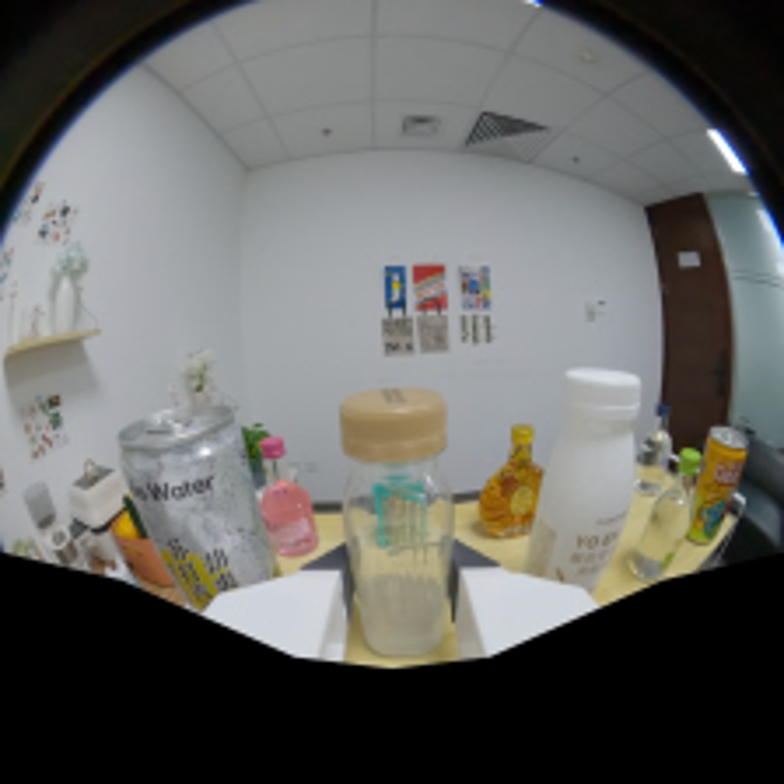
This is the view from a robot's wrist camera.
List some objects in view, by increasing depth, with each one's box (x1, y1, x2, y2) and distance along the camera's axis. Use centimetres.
- silver water can: [119, 406, 276, 612]; 7.9 cm
- white plastic bottle: [525, 368, 640, 592]; 10.7 cm
- pink glass bottle: [259, 438, 318, 556]; 20.9 cm
- green potted plant: [242, 424, 270, 490]; 129.2 cm

